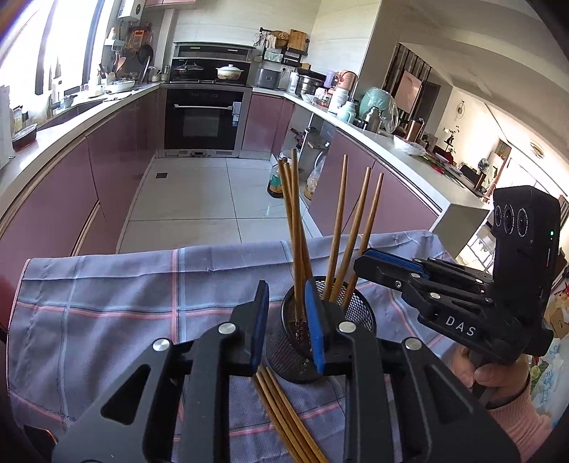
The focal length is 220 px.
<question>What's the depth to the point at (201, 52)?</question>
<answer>5.5 feet</answer>
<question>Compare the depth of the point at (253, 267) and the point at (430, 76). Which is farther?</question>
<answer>The point at (430, 76)</answer>
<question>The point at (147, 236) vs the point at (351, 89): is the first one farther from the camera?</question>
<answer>Nope</answer>
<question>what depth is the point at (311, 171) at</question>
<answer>5.7 feet</answer>
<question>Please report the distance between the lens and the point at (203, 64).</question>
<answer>5.6 feet</answer>
